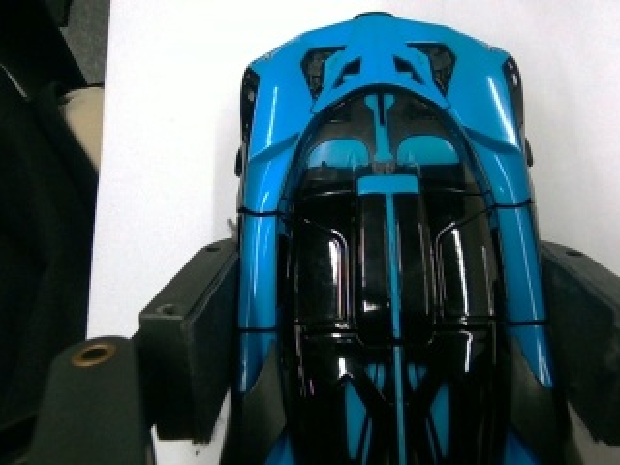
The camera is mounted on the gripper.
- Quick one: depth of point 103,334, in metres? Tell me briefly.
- The camera sees point 103,334 at a depth of 0.111m.
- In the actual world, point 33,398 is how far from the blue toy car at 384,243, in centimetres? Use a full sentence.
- Measured in 3D, the distance from point 33,398 to the blue toy car at 384,243 is 16.6cm.
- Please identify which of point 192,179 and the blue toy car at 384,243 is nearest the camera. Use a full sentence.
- In the comparison between point 192,179 and the blue toy car at 384,243, the closer to the camera is the blue toy car at 384,243.
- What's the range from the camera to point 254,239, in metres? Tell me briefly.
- The camera sees point 254,239 at a depth of 0.077m.
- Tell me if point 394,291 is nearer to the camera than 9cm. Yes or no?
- Yes.
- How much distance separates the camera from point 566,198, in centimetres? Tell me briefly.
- Point 566,198 lies at roughly 11.0cm from the camera.
